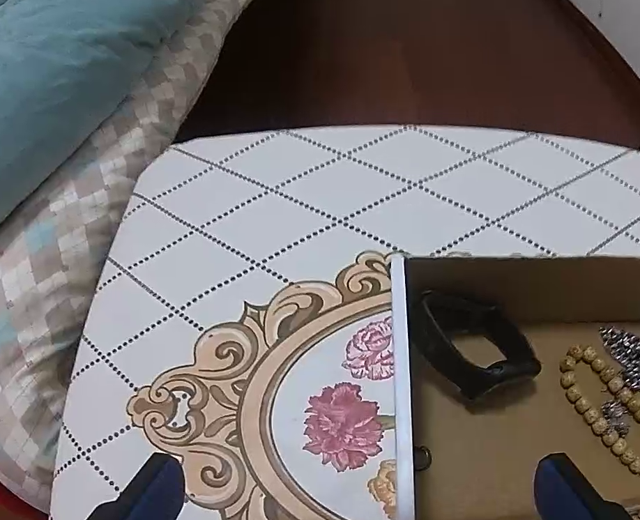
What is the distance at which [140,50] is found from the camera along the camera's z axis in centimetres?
40.3

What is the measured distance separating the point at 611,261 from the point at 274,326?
0.20 meters

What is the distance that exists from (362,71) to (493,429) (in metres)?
1.18

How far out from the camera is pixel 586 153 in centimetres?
31.3

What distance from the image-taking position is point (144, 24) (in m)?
0.39

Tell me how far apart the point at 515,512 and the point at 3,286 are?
39.5cm

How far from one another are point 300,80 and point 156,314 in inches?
42.12

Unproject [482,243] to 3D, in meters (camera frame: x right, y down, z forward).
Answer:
(0.108, -0.013, 0.273)

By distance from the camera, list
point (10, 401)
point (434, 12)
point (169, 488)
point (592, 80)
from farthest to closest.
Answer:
1. point (434, 12)
2. point (592, 80)
3. point (10, 401)
4. point (169, 488)

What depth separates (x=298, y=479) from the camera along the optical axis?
20.6 cm

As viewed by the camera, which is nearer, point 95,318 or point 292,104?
point 95,318

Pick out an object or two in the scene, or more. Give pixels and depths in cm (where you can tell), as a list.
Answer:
- gold floral motif (241, 416): 23.0 cm
- black watch band (475, 346)
- silver chain (629, 357)
- tan bead bracelet (611, 416)

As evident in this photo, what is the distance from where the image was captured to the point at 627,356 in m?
0.21

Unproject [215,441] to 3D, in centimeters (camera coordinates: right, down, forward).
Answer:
(-6.1, 10.1, 22.4)

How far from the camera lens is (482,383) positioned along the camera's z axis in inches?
7.38

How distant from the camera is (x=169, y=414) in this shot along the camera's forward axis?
23.6 cm

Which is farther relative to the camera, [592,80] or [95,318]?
[592,80]

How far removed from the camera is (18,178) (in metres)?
0.30
